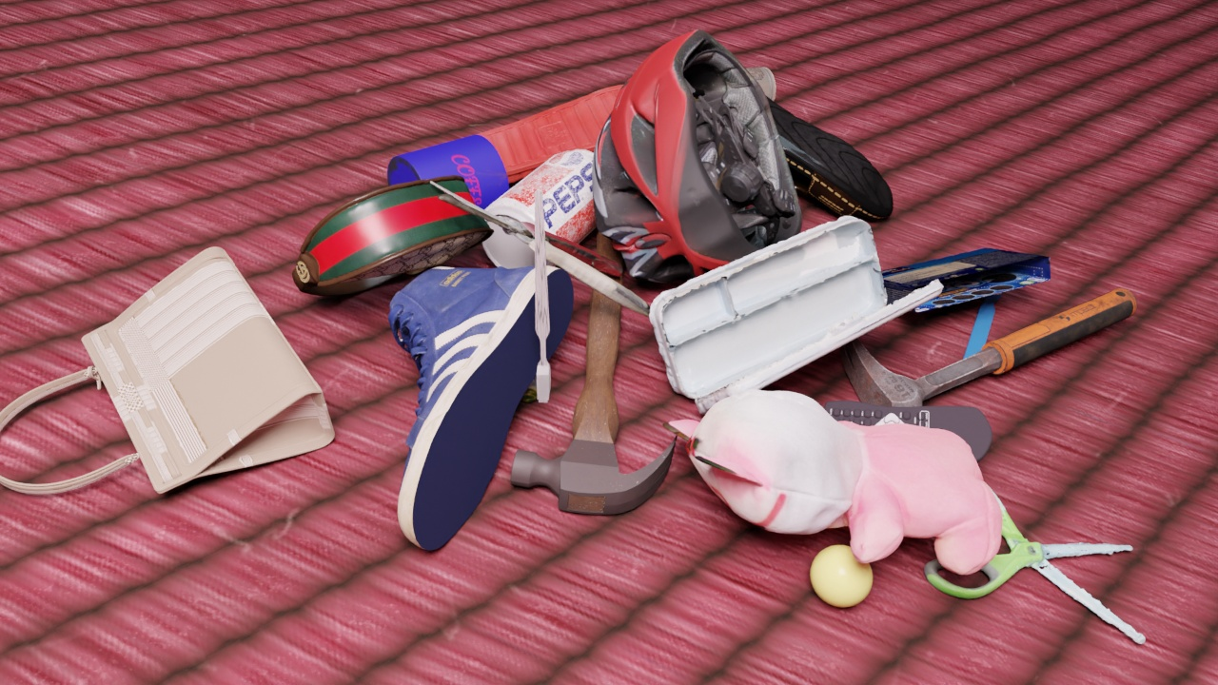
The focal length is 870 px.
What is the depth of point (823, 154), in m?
0.909
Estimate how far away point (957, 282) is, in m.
0.803
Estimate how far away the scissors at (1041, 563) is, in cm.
63.0
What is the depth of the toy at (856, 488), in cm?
58.3
